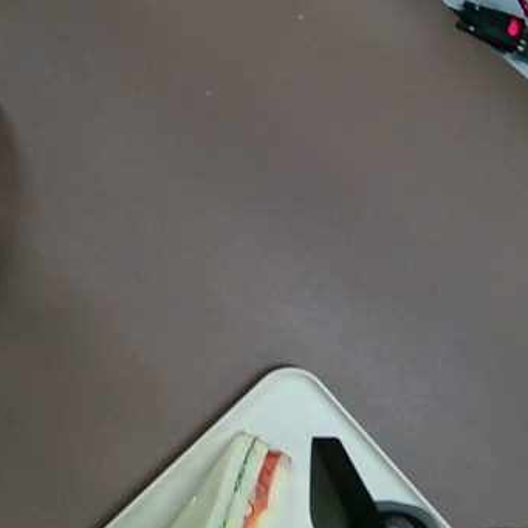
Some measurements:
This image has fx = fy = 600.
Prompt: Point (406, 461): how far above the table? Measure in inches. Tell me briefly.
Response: Its height is 0 in.

